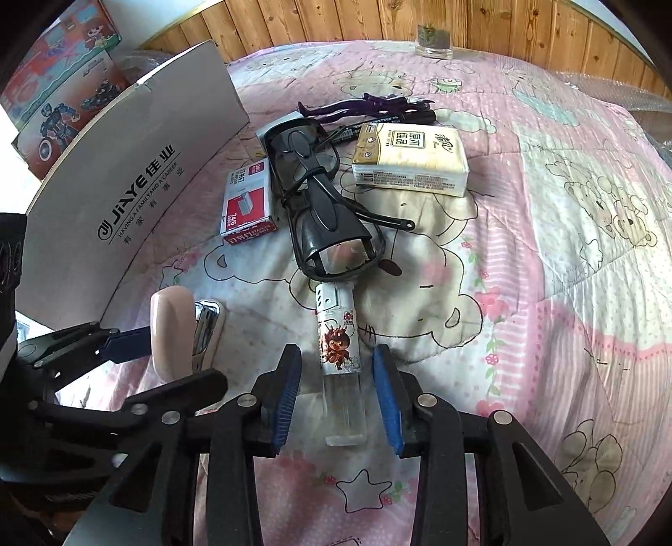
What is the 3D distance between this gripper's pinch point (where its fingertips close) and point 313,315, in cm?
2.5

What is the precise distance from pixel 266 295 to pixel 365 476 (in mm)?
112

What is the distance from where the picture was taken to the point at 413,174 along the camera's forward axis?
0.482 feet

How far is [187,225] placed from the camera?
19.1 centimetres

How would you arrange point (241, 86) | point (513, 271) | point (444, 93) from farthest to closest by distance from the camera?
1. point (241, 86)
2. point (444, 93)
3. point (513, 271)

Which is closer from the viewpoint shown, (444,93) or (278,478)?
(278,478)

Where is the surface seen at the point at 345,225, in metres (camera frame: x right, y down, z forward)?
(0.005, -0.031, 0.134)

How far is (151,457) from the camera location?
0.157 feet

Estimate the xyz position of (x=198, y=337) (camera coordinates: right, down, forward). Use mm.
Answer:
(-84, 32, 141)

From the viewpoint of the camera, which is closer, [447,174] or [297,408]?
[297,408]

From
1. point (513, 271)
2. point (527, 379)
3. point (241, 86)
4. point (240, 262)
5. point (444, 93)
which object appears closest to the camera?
point (527, 379)

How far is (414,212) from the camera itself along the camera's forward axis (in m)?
0.152

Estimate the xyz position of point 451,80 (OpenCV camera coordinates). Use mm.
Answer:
(152, -270, 235)

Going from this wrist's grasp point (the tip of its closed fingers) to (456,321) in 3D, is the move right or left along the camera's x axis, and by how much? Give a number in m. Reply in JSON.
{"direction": "right", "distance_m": 0.060}

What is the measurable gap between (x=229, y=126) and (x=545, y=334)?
0.334 meters

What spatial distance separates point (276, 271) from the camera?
153mm

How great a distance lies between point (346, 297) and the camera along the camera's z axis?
0.421ft

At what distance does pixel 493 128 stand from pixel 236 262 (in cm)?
25.7

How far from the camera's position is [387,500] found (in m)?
0.090

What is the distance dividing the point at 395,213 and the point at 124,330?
0.229 metres

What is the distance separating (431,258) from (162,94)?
257mm

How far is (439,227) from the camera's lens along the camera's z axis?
14.4 cm

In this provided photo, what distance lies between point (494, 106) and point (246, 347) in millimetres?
336

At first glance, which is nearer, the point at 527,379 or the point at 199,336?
the point at 527,379

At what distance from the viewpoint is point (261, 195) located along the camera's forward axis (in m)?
0.163

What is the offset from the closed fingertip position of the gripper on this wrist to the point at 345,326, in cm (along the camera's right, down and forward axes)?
(0.4, -1.7, -0.8)

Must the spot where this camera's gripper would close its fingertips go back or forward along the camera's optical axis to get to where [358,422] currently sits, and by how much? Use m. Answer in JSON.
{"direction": "back", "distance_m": 0.021}
